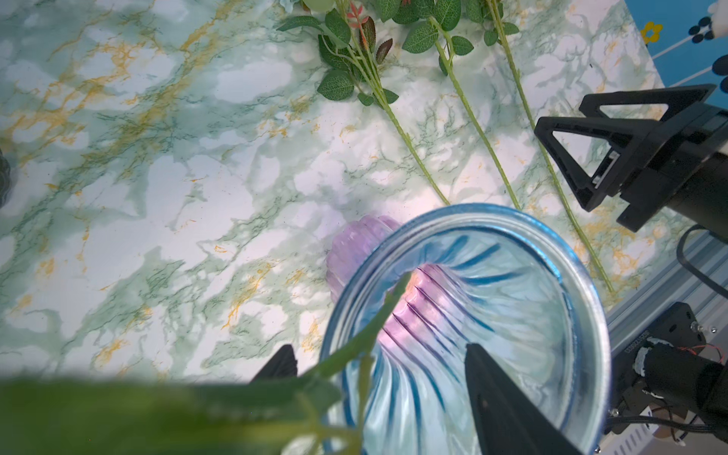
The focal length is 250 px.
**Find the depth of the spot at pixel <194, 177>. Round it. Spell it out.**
Twenty-seven centimetres

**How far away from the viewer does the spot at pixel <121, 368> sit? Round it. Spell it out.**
Twenty-four centimetres

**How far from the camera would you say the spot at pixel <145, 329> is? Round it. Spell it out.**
Twenty-five centimetres

